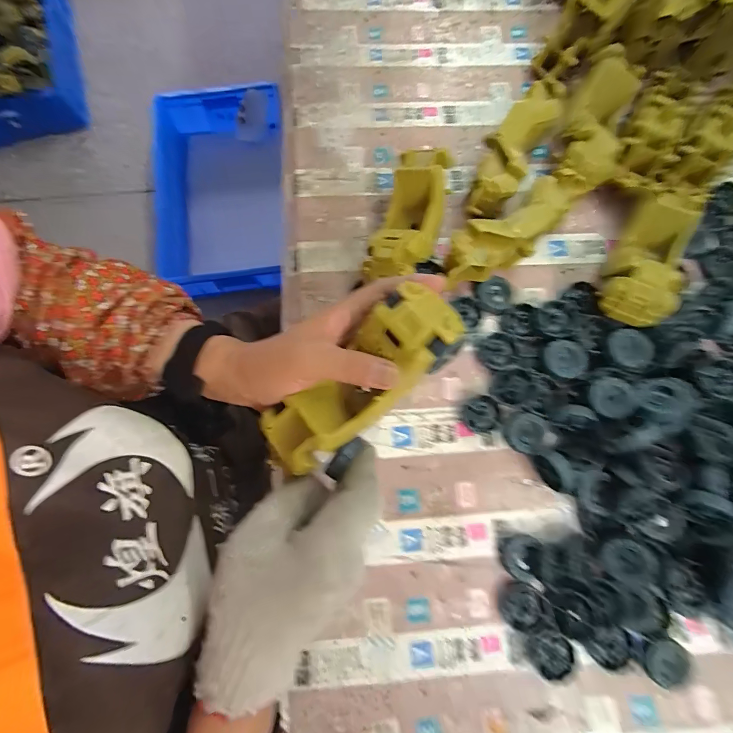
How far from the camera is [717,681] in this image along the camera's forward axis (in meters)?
0.332

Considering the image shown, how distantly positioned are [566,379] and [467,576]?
20.9 cm

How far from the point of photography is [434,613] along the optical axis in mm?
339

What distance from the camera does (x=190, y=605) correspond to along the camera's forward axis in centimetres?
24.7

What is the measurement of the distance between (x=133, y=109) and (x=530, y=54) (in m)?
1.648

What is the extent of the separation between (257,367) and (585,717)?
40.5cm

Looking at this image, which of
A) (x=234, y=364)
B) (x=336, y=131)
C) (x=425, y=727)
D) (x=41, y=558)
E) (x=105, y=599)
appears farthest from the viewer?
(x=336, y=131)

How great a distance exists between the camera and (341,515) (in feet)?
0.776

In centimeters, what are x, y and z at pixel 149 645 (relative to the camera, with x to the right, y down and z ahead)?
(-12.3, 15.9, 21.2)

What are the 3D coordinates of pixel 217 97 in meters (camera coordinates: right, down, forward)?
(-0.477, -0.858, 1.194)

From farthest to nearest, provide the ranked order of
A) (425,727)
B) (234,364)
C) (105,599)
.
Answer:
(425,727)
(234,364)
(105,599)

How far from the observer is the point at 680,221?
37.4cm

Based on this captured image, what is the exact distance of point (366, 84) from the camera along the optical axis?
18.63 inches

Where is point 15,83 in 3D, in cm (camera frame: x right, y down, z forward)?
(-107.5, -86.8, 114.7)

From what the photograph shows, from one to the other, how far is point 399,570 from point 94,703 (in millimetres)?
233

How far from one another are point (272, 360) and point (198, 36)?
2.015 metres

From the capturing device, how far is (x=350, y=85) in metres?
0.474

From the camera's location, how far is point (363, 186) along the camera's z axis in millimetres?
439

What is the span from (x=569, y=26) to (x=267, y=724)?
736 mm

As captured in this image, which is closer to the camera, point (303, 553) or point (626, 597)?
point (303, 553)

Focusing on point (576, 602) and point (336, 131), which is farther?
point (336, 131)

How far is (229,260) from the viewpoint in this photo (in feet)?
3.930

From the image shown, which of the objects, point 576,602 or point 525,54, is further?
point 525,54
